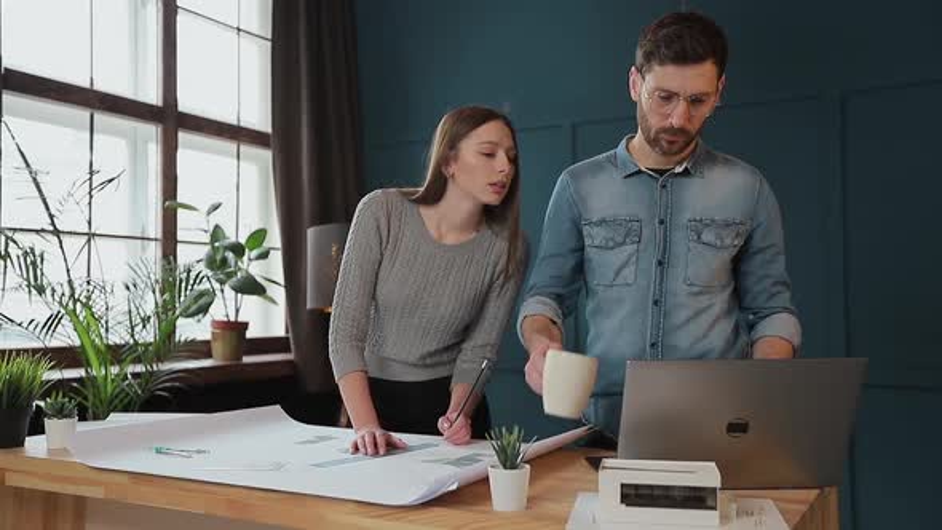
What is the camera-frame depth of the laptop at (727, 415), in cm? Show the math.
Edge pixels: (619, 426), (854, 421)
True size across the view: about 29.8 cm
Size in the image = sqrt((854 - 619)^2 + (426 - 421)^2) = 235 px
Focal length: about 840 px
Distance from the camera = focal length * true size / size in the image = 840 * 29.8 / 235 = 106.5 cm
